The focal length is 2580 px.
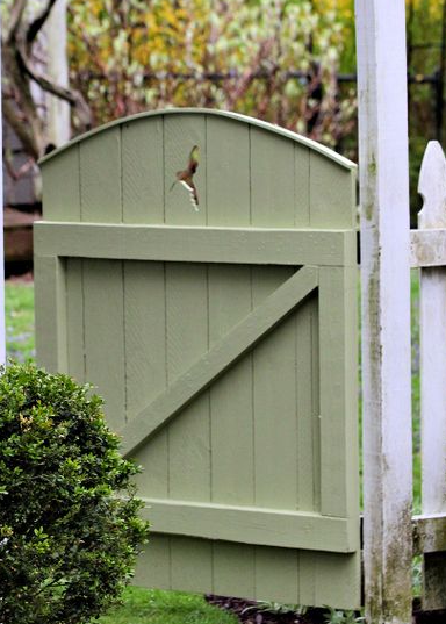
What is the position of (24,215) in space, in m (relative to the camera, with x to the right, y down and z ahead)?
(-1.81, -0.88, 23.65)

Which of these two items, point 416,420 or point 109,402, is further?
point 416,420

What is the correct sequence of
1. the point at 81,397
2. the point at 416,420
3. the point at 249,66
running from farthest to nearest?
the point at 249,66, the point at 416,420, the point at 81,397

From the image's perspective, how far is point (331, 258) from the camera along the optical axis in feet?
26.8

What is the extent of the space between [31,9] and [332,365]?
17.8m

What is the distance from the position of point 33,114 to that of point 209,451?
12.1 metres

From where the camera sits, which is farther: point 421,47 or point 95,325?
point 421,47

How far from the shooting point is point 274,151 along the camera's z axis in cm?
847

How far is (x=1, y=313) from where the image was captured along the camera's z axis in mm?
7487

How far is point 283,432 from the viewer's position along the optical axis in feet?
28.0

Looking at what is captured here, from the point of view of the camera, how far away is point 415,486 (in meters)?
12.7

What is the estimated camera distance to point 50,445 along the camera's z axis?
611 centimetres

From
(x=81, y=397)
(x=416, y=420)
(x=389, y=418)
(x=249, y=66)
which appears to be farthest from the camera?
(x=249, y=66)

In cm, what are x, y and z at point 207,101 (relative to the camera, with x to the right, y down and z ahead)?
(-16, -212, 2601)

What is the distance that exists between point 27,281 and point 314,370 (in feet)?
46.9

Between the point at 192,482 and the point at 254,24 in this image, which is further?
the point at 254,24

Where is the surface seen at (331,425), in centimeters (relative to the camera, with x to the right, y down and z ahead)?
(35, 36, 827)

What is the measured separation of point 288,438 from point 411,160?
21.2 m

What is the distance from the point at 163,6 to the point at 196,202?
19.1 metres

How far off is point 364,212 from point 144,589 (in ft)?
7.29

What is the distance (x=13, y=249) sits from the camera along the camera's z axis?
2264cm

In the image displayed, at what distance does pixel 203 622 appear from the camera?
8.88 meters

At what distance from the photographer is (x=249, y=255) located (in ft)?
27.8
